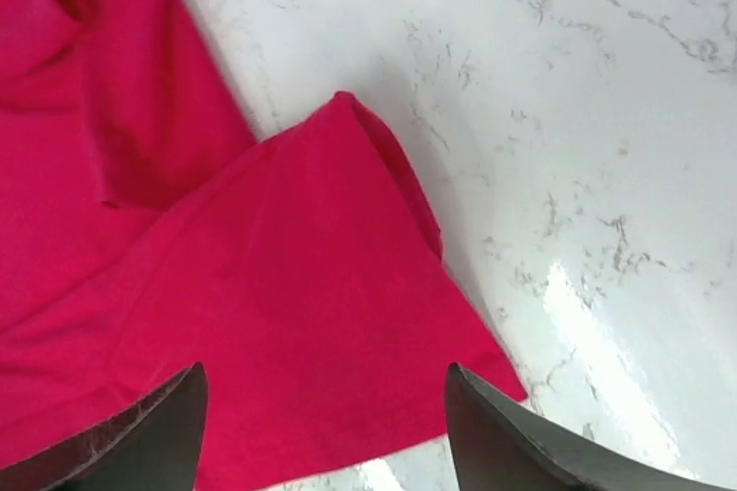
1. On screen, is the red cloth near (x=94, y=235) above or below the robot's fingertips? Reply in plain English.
The red cloth near (x=94, y=235) appears above the robot's fingertips in the photo.
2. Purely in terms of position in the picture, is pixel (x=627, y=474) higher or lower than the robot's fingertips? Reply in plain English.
In the picture, pixel (x=627, y=474) appears lower than the robot's fingertips.
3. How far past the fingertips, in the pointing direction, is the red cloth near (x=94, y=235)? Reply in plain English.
The remaining forward travel before the fingers are even with the red cloth near (x=94, y=235) is 6.1 inches.
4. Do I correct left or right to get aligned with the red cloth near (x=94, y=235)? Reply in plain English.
The red cloth near (x=94, y=235) lies to the gripper's left.
